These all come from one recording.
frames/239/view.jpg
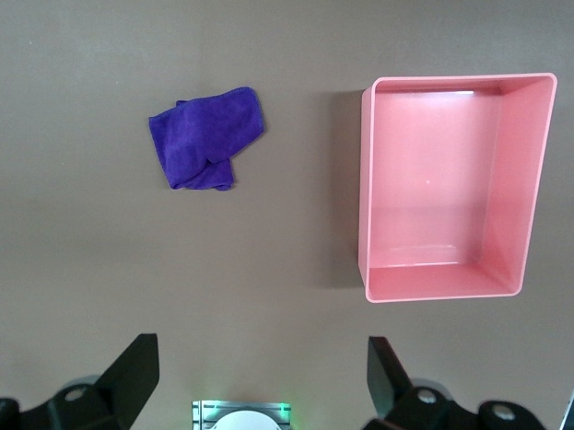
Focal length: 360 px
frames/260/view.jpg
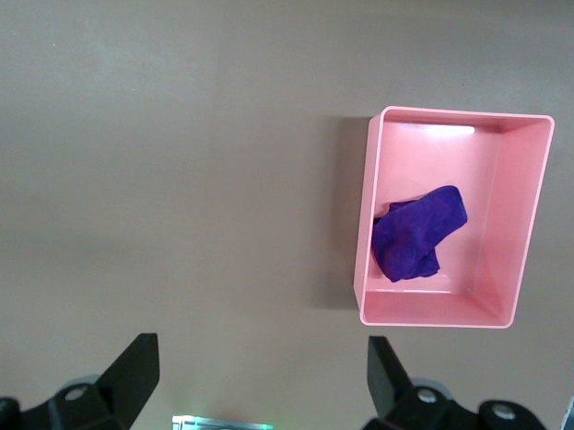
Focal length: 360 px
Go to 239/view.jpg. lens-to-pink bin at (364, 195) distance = 21.4 inches
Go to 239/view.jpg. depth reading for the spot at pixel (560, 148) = 22.5 inches
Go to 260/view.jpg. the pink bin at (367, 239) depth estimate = 20.7 inches
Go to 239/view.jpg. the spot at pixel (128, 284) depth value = 24.7 inches
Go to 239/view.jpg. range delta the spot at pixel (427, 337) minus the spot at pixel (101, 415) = 22.7 inches
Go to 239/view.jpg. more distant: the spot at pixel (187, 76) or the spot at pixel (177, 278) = The spot at pixel (177, 278)
